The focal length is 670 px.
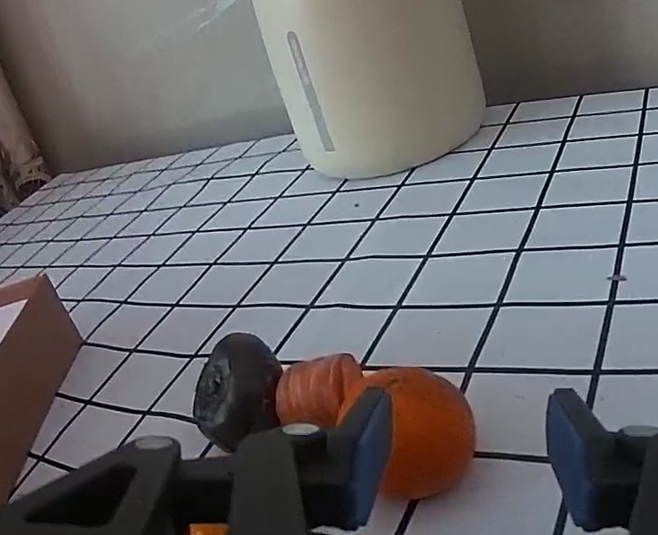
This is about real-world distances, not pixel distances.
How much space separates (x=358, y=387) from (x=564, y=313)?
9.4 centimetres

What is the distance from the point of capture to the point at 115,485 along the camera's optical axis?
3.45 inches

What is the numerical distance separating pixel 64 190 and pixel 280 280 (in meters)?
0.445

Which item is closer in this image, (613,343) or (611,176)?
(613,343)

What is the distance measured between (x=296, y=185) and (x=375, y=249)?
0.134 metres

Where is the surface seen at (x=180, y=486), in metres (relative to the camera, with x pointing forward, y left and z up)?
(0.091, 0.022, -0.031)

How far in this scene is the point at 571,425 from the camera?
0.341 ft

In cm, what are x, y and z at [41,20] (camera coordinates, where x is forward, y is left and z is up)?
(70.5, 35.2, 28.0)

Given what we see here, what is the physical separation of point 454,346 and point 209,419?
0.099m

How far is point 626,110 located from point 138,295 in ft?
1.084

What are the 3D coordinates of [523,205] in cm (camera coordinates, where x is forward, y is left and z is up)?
(33.5, -10.0, 3.2)

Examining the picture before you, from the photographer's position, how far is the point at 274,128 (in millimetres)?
622

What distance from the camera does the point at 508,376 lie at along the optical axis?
23.4 cm

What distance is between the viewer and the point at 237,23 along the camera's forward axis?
1.912 feet

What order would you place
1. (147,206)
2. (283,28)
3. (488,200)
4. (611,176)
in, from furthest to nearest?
(147,206) > (283,28) > (488,200) > (611,176)

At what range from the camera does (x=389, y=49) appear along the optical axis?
38.6 cm

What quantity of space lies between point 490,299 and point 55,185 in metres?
0.612

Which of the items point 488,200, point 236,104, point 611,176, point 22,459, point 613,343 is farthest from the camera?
point 236,104

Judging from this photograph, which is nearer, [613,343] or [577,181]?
[613,343]

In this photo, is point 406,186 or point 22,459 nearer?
point 22,459

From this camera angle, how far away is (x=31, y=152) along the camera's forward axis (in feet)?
2.644

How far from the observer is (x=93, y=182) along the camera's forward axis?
684 millimetres

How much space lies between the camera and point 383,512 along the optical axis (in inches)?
7.92
